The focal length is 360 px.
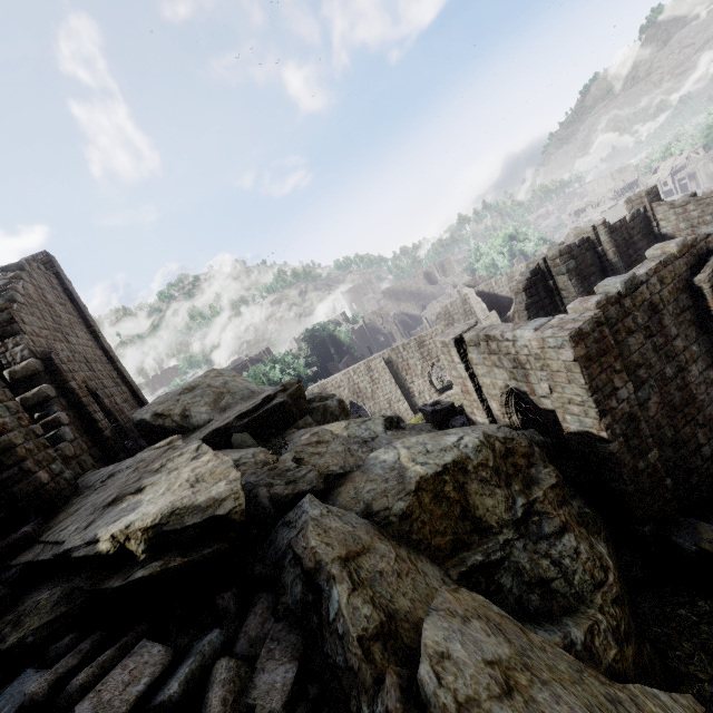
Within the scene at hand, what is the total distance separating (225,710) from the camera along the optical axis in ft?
11.1

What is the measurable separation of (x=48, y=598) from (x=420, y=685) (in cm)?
566

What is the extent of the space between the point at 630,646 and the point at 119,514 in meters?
8.55

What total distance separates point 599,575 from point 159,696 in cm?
690

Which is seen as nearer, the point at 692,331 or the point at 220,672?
the point at 220,672

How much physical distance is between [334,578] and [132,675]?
7.42 ft

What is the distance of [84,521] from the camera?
632 centimetres

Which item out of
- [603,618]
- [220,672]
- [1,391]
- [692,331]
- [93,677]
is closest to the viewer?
[220,672]

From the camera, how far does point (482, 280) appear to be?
4675cm

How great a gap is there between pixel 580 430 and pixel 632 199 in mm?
21700

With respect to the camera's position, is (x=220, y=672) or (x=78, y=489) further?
(x=78, y=489)

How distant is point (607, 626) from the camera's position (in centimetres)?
546

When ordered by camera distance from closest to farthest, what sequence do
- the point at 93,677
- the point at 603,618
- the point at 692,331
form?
the point at 93,677
the point at 603,618
the point at 692,331

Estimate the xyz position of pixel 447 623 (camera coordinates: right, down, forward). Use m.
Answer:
(0.79, 2.32, 3.11)

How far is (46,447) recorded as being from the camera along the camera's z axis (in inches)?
327

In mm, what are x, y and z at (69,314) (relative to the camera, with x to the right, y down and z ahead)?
(-14698, -2141, 18266)

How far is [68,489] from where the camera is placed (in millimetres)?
8156

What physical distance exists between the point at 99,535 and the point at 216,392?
11.5 m

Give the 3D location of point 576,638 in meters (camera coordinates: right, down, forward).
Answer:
(3.21, 4.12, 5.20)

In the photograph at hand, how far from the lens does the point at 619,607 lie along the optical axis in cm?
618

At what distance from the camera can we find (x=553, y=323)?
935cm

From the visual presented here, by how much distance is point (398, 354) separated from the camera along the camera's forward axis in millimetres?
31234

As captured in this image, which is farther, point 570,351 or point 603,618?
point 570,351
